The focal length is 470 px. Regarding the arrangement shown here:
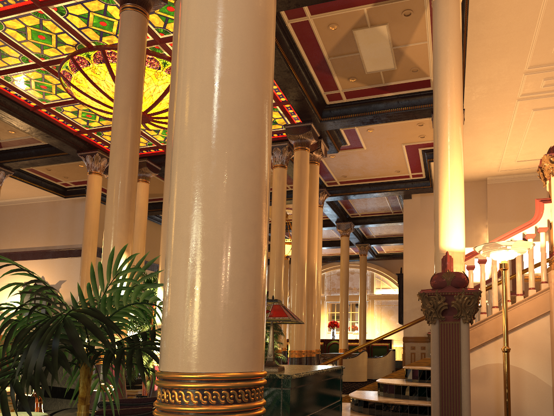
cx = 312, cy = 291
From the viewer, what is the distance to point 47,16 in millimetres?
7484

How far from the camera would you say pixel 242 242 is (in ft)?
5.00

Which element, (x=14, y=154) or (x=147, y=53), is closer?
(x=147, y=53)

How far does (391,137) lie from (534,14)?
4554 millimetres

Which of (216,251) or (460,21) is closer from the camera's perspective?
(216,251)

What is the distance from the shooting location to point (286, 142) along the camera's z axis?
1131 cm

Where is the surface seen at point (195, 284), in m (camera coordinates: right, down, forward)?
(-0.37, -0.02, 1.48)

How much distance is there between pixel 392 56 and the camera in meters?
8.47

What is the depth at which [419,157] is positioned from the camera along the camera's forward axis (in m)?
13.0

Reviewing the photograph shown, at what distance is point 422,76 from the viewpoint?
908 centimetres

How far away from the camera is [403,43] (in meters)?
8.12

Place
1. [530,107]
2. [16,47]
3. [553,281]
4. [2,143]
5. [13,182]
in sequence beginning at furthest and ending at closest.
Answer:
[13,182], [2,143], [530,107], [16,47], [553,281]

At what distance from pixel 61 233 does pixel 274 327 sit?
10904mm

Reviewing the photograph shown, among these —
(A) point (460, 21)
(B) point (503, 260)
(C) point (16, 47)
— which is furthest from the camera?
(C) point (16, 47)

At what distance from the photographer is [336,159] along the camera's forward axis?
13166 mm

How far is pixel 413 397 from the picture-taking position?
4.71m

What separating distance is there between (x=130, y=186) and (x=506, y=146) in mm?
10143

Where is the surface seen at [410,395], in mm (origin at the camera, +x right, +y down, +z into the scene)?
(988, 1042, 4728)

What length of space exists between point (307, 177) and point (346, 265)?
831cm

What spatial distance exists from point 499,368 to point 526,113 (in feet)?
25.7

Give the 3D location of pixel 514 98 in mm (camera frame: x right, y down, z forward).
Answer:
(4254, -4142, 10104)

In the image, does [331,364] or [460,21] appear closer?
[460,21]

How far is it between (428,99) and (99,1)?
6.18 meters
